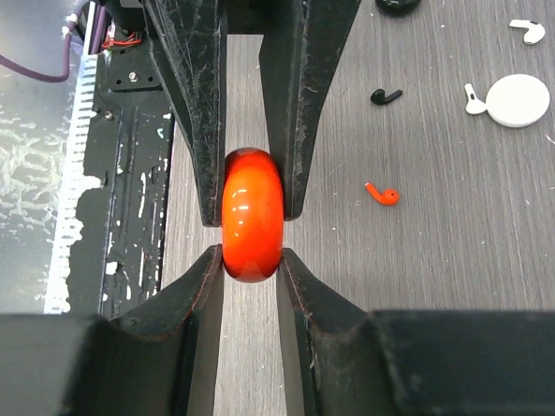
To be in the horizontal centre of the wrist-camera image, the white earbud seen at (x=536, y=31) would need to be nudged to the left.
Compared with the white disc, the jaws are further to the left in the image.
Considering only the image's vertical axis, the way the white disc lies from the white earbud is down.
